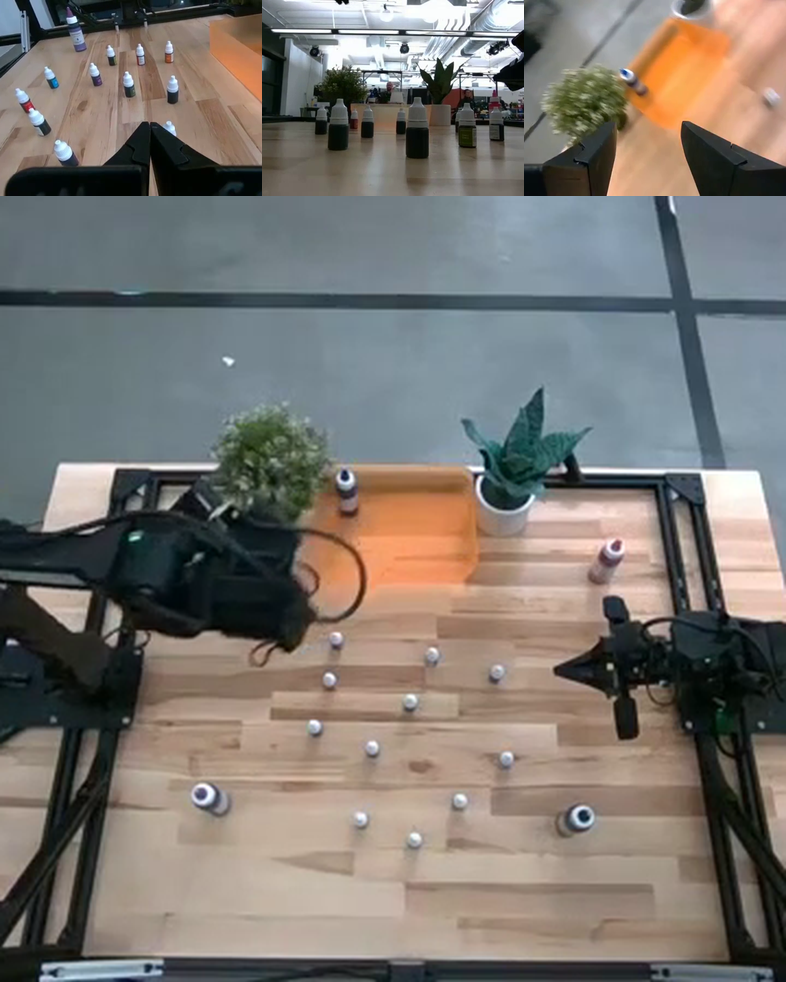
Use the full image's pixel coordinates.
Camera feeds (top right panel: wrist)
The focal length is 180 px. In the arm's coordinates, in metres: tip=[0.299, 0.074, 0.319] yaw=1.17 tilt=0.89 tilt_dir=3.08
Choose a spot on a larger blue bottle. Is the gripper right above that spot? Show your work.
Larger blue bottle: pixel (634, 82)
Going straight down, the gripper lands at: (698, 171)
Gap right in the image: about -0.118 m
Gap up in the image: about 0.211 m
Image right, in the arm's axes = (cos(yaw), sin(yaw)) = (cos(1.17), sin(1.17)) = (0.390, 0.921)
Image up, in the arm's axes = (-sin(yaw), cos(yaw)) = (-0.921, 0.390)
Move = gap right * image right + gap up * image up = -0.118 * (0.390, 0.921) + 0.211 * (-0.921, 0.390) = (-0.240, -0.026) m
Target = tip + move = (0.299, 0.074) + (-0.240, -0.026) = (0.059, 0.048) m
Length of the move = sqrt((-0.240)^2 + (-0.026)^2) = 0.241 m
Lined up (within 0.02 m)? 0.241 >= 0.02, so no
